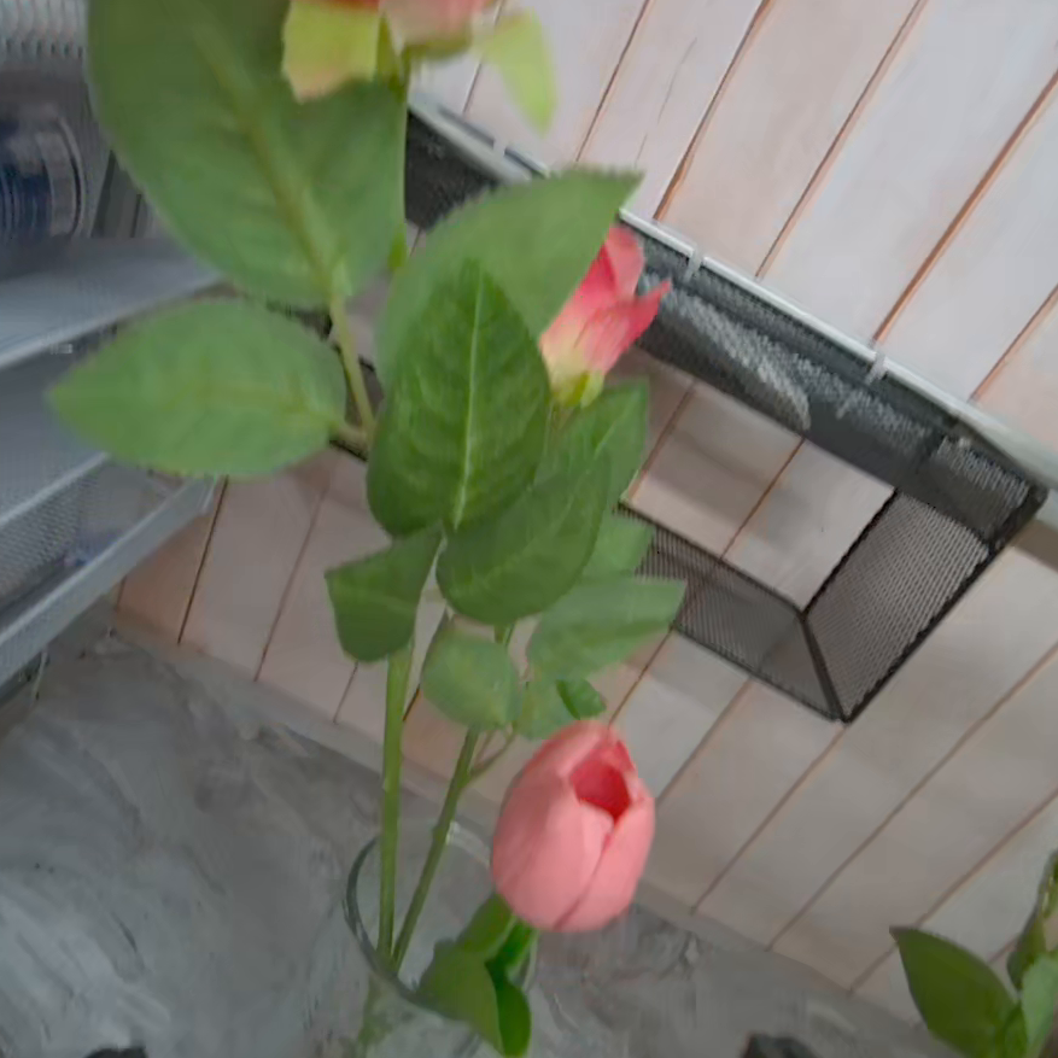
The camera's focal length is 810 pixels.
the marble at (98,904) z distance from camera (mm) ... 448
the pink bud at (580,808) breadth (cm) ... 3
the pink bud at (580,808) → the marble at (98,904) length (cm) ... 37
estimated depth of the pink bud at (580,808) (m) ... 0.17
